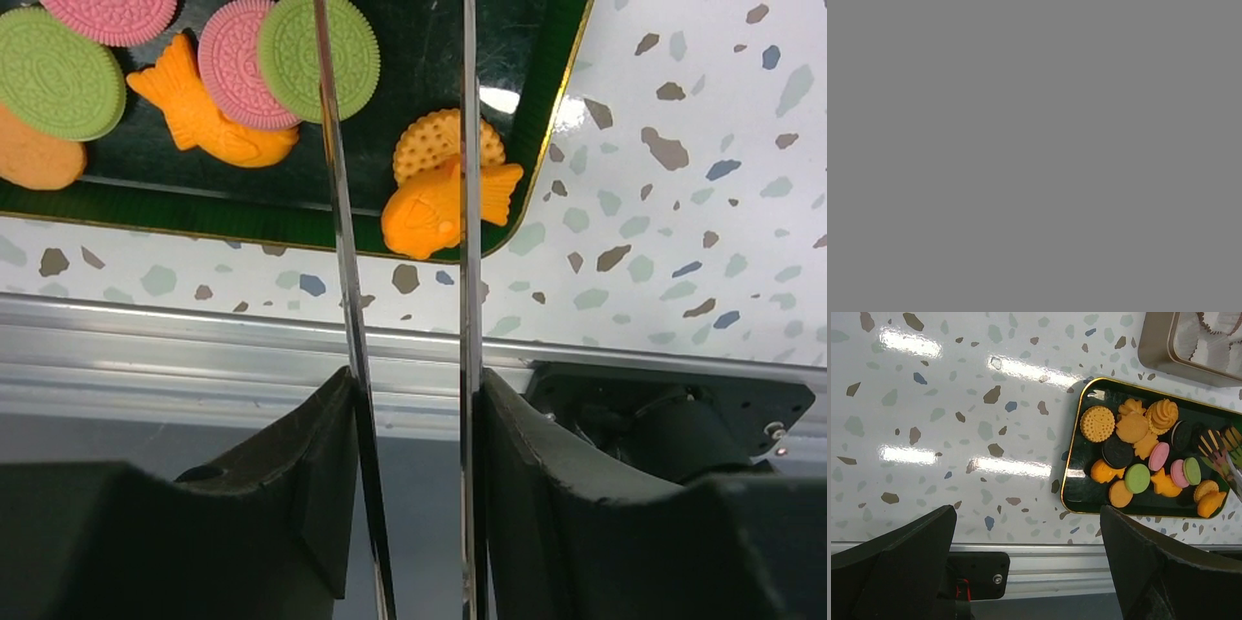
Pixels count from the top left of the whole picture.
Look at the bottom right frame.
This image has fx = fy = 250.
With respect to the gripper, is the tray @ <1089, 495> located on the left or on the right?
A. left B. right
B
